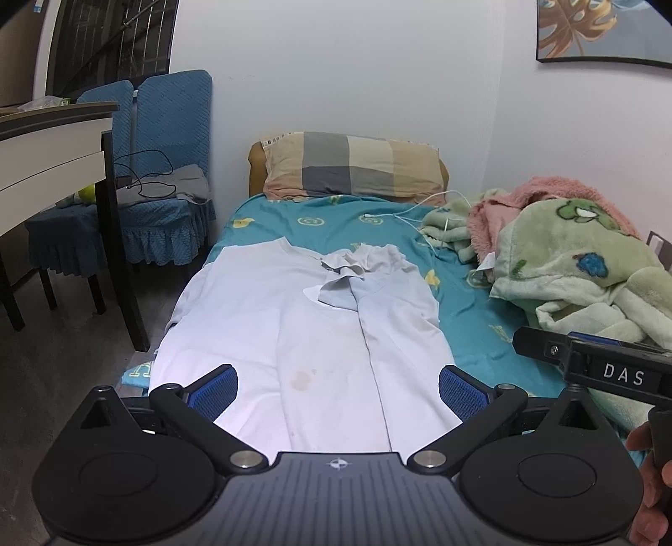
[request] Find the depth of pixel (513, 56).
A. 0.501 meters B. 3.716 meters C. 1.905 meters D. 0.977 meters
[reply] D
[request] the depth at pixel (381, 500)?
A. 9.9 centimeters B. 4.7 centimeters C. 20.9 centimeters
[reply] B
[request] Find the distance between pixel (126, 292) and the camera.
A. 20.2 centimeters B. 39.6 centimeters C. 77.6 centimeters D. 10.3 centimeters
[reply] C
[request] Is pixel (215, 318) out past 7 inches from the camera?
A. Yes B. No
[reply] A
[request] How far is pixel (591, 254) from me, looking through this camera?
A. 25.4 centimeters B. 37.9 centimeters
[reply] B
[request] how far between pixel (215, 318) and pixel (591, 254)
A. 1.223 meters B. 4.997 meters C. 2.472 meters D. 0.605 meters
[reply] D
